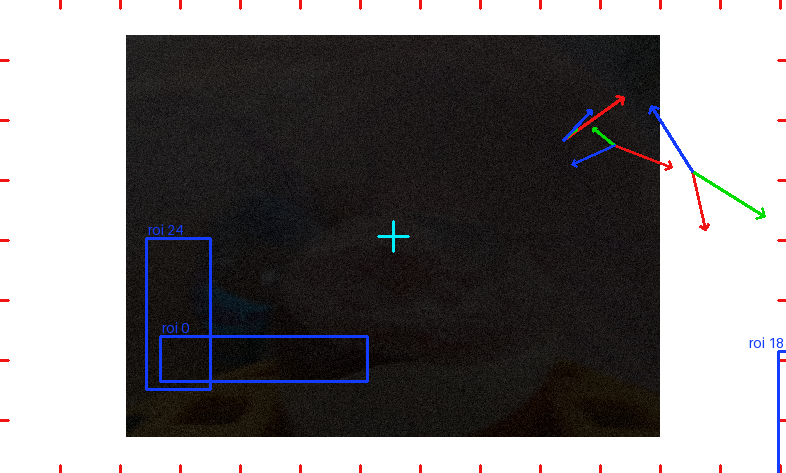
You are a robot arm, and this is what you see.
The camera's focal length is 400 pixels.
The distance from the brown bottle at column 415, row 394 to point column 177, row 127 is 15.9 centimeters.
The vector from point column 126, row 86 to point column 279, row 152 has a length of 6.3 centimeters.
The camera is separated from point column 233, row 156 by 18.9 centimeters.
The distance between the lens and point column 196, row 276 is 19.7 centimeters.
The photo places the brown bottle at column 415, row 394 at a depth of 5.5 centimeters.
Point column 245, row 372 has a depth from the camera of 8.2 centimeters.
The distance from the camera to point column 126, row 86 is 14.7 centimeters.
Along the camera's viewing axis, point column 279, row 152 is 19.2 centimeters out.
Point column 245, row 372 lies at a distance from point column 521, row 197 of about 13.3 centimeters.
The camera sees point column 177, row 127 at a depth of 16.7 centimeters.
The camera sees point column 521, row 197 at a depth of 17.3 centimeters.
